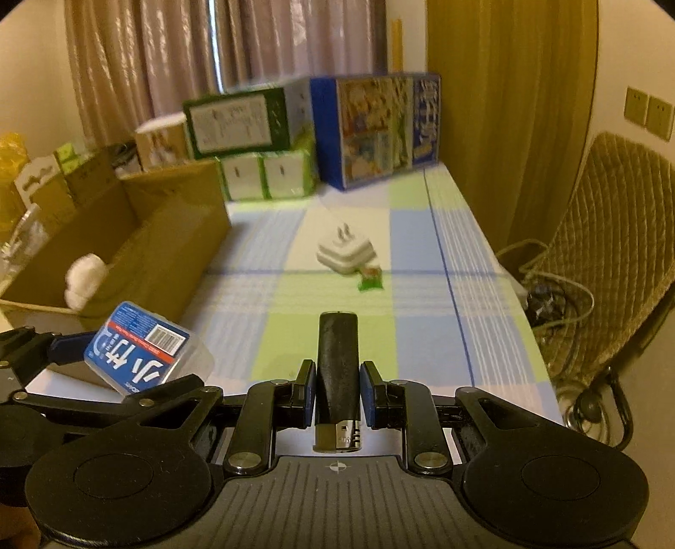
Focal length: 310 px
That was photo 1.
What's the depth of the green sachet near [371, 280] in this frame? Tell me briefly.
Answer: Estimated at 412 mm.
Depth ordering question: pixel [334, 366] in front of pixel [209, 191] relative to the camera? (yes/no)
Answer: yes
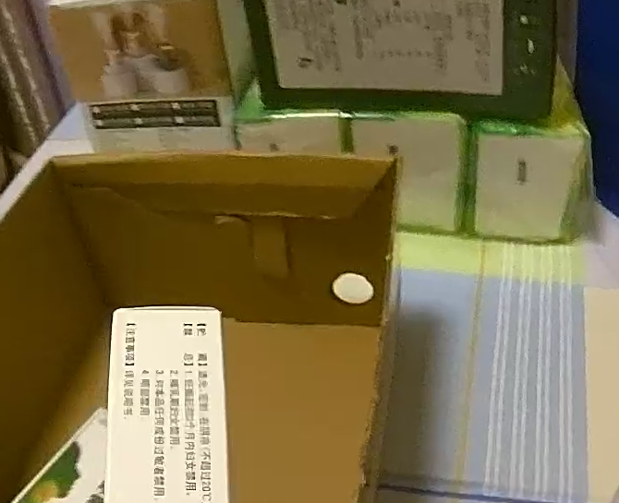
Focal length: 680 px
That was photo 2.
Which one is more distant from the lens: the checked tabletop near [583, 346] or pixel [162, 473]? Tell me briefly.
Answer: the checked tabletop near [583, 346]
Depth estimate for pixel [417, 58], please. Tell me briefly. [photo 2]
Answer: About 442 mm.
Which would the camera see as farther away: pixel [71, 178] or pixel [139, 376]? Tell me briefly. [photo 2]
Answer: Pixel [71, 178] is the more distant one.
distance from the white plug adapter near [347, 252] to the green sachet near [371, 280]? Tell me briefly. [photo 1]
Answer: Approximately 48 mm.
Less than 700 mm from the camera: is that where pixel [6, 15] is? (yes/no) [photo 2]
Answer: no
